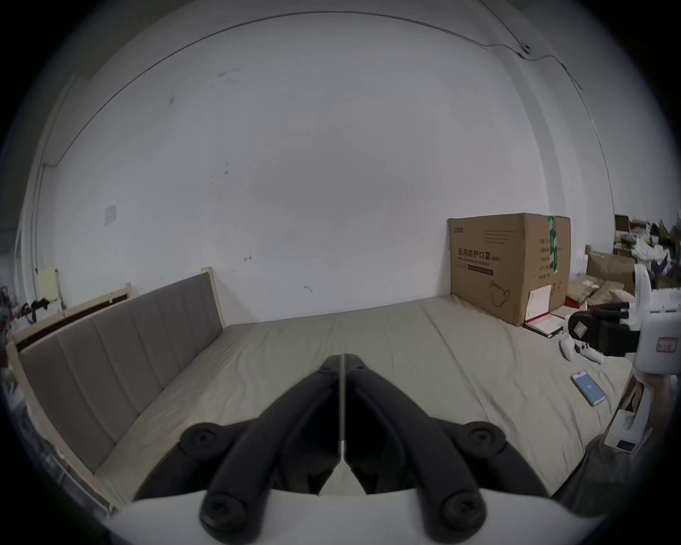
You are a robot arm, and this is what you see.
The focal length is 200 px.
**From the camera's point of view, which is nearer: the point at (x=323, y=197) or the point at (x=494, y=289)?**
the point at (x=494, y=289)

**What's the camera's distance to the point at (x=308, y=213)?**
about 43.0 in

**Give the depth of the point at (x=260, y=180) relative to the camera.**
about 40.5 in

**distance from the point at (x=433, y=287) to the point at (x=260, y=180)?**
about 49.7 in

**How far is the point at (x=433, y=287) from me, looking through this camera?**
about 48.6 in

